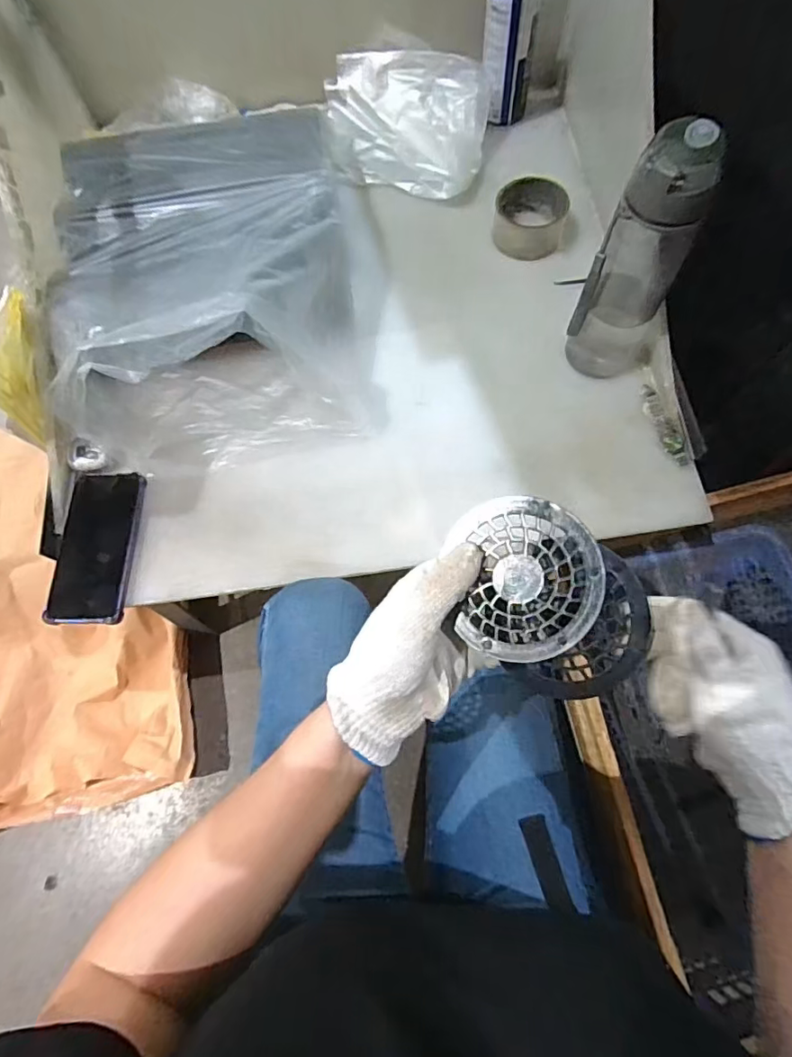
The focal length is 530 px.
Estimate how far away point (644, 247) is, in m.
0.46
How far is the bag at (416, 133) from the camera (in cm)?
70.4
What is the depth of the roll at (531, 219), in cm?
64.5
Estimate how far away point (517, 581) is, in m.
0.32
